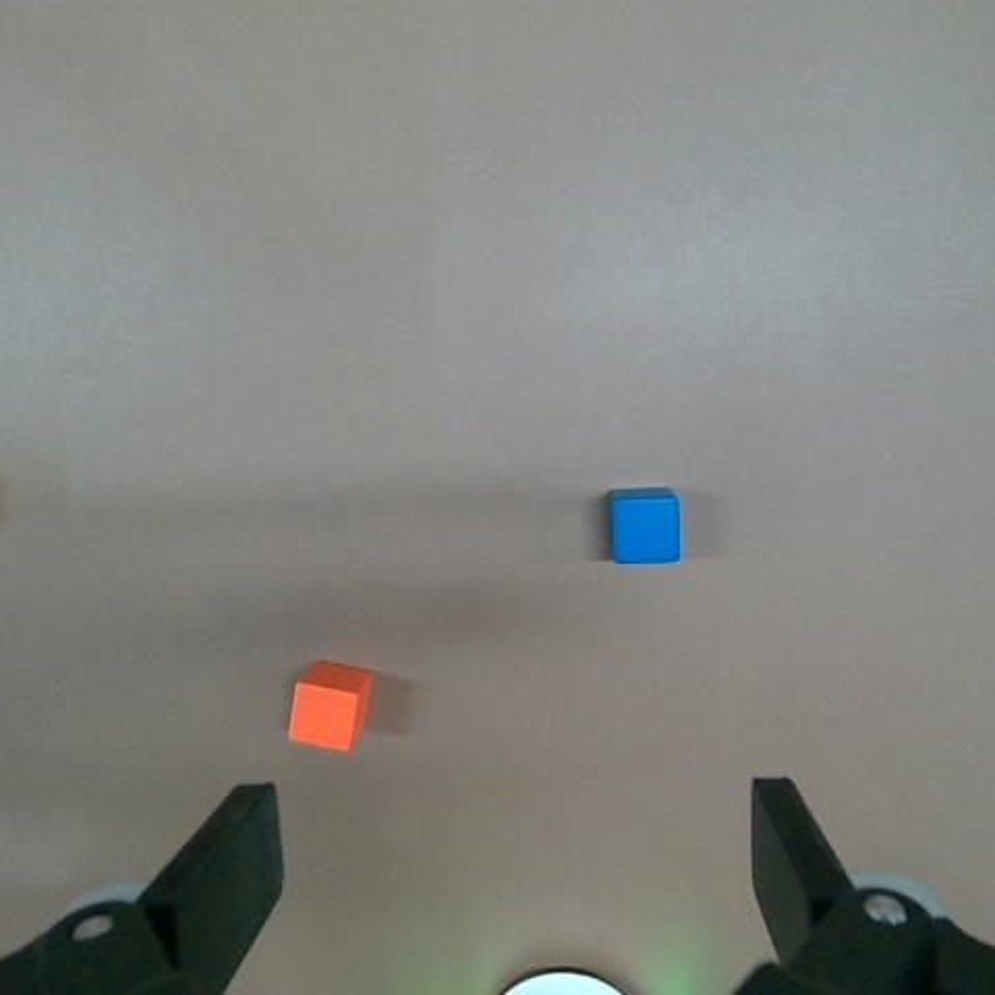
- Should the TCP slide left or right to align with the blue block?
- Right.
